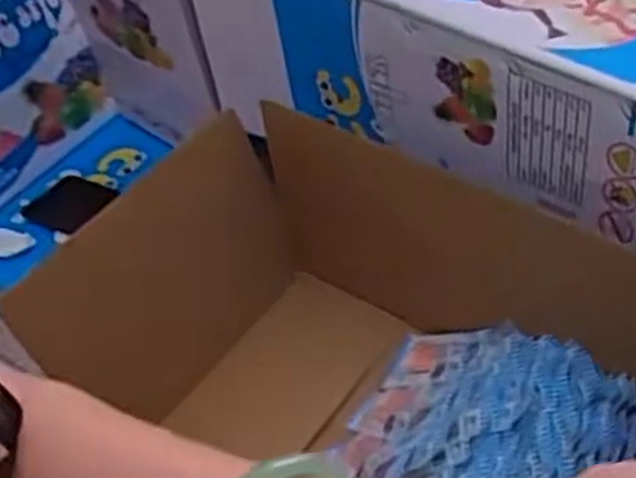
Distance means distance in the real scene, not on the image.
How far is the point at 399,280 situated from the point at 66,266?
0.263 meters

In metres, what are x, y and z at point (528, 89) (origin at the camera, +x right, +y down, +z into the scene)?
(0.156, -0.111, 0.621)

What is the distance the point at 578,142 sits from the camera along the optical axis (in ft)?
2.040

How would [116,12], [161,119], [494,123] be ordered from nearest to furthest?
1. [494,123]
2. [116,12]
3. [161,119]

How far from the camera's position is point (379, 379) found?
77.3 cm

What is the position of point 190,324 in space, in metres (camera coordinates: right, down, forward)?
(-0.101, 0.071, 0.746)

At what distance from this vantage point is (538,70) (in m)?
0.609

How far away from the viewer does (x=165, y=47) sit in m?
0.951

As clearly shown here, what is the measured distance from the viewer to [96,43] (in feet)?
3.518

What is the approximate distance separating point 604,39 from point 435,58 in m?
0.134

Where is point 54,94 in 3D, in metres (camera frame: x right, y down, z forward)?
(-0.303, -0.171, 1.099)

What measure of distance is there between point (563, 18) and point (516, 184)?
138 millimetres

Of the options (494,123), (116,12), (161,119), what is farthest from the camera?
(161,119)

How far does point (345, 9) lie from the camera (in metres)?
0.710

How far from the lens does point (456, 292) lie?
72.5cm

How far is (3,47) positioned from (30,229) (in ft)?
0.673

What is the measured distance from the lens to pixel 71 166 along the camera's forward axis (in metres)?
1.132

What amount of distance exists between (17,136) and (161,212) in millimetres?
471

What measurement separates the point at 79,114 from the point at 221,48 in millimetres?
325

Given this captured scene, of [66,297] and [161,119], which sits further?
[161,119]

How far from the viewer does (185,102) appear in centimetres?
102.1

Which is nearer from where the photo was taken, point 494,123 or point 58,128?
point 494,123
